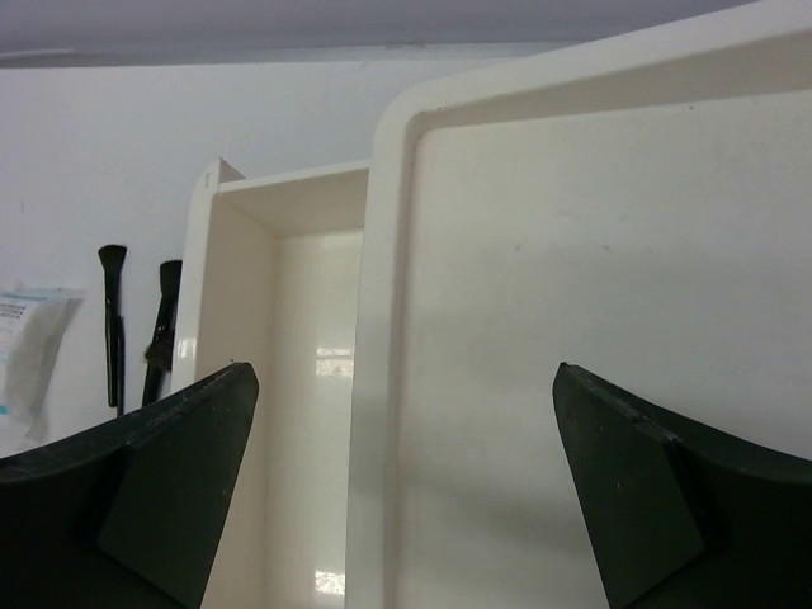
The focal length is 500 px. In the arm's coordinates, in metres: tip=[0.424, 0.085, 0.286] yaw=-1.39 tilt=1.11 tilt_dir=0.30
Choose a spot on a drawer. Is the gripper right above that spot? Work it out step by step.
Drawer: at (292, 379)
Spot straight below the gripper: (429, 383)
Gap right in the picture ~ -0.096 m
Gap up in the picture ~ 0.010 m
Picture right, in the arm's axes = (cos(yaw), sin(yaw)) = (cos(-1.39), sin(-1.39)) = (0.180, -0.984)
Picture up, in the arm's axes = (-sin(yaw), cos(yaw)) = (0.984, 0.180)
Move = gap right * picture right + gap up * picture up = -0.096 * (0.180, -0.984) + 0.010 * (0.984, 0.180) = (-0.007, 0.096) m
Goal = tip + move = (0.424, 0.085) + (-0.007, 0.096) = (0.417, 0.181) m
Distance to move = sqrt((-0.007)**2 + 0.096**2) = 0.096 m
Lined up (within 0.02 m)? 0.096 >= 0.02, so no
